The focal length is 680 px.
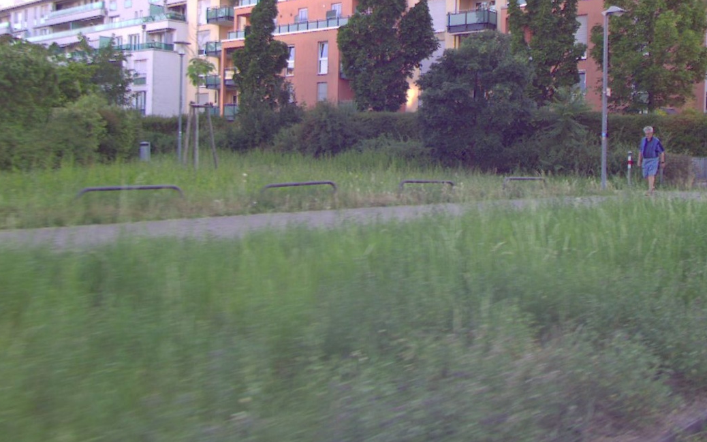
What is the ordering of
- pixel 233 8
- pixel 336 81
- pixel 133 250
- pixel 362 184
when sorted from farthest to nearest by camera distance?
pixel 233 8, pixel 336 81, pixel 362 184, pixel 133 250

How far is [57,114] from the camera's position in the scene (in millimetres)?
20270

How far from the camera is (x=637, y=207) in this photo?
8614 mm

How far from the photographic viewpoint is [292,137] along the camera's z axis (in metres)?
30.7

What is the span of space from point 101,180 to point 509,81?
14.3m

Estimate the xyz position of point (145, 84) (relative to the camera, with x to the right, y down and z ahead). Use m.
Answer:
(-18.93, -12.01, 61.82)

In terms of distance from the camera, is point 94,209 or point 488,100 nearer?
point 94,209

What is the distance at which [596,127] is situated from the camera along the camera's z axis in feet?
76.0

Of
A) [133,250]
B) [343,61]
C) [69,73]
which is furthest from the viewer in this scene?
[343,61]

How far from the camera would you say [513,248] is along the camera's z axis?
21.6 ft

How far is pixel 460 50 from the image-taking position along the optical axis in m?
22.2

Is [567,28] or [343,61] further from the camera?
[343,61]

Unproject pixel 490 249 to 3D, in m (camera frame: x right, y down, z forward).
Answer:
(1.39, 0.27, 6.83)

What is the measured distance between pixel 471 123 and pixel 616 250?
16.6 metres

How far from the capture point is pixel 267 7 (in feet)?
138

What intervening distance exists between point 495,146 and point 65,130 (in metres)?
13.0

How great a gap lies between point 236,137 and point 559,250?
28.1 meters

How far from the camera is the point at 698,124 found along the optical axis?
21.0 meters

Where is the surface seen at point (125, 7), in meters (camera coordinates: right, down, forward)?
(-23.76, -21.40, 70.08)

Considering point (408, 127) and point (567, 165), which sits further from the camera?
point (408, 127)

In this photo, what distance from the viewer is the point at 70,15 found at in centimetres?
7648

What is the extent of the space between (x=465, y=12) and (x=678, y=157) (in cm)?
2442

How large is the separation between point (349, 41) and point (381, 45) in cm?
174
